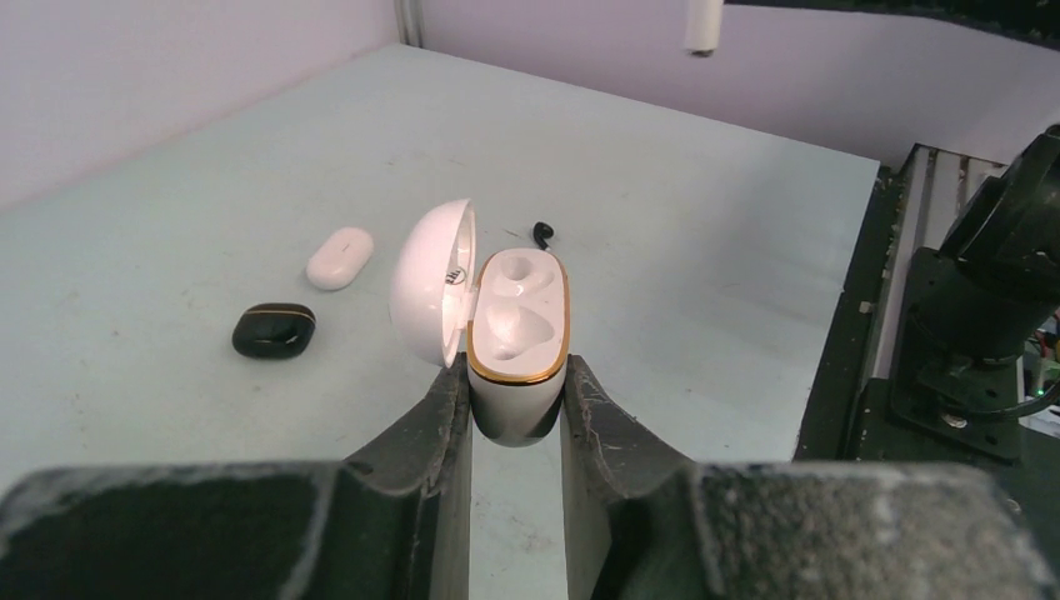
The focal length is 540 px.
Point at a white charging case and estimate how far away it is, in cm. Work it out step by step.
Location: (509, 309)
Edge pixels: (415, 226), (559, 391)
Span in the image = √((559 - 415)² + (391 - 226)²) = 219 px
True span ≈ 4.9 cm
Depth = focal length × true span / span in the image = 540 × 4.9 / 219 = 12.1 cm
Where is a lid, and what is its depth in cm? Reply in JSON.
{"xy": [431, 300], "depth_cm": 10.8}
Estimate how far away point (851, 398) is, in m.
0.366
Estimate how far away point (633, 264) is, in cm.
45.6
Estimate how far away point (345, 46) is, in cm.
77.3
